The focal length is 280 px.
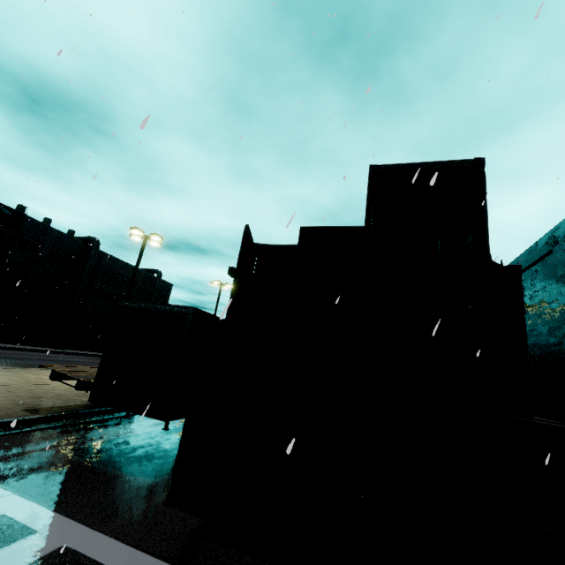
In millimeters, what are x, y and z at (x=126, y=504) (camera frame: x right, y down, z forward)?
(-2967, 4227, 5379)

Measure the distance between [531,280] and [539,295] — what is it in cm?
128

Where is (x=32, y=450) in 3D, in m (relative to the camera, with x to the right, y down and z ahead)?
(-6.22, 4.18, 7.02)

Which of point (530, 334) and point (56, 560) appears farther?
point (530, 334)

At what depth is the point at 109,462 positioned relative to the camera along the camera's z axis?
7.06 m

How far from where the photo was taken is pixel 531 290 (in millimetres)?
15523

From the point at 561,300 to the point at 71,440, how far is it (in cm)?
1940

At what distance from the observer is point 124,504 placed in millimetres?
5371

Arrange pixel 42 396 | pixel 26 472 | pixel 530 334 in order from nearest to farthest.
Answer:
pixel 26 472 → pixel 42 396 → pixel 530 334

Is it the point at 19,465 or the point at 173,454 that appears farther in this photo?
the point at 173,454

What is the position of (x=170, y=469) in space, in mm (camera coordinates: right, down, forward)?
(-2855, 4774, 7223)

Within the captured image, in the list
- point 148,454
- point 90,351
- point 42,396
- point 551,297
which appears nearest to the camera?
point 148,454

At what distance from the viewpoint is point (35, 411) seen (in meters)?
9.26

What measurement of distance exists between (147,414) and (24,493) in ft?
7.79

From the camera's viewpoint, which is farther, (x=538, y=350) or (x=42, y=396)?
(x=538, y=350)

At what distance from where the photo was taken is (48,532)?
14.1ft

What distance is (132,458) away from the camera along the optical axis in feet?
24.6

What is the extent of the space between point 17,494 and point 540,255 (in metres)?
21.0

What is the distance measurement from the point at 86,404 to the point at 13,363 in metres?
15.3

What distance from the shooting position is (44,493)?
5.32 metres

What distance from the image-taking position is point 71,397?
12.0 m

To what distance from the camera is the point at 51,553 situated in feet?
12.9

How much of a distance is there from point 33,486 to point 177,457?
2.71 metres
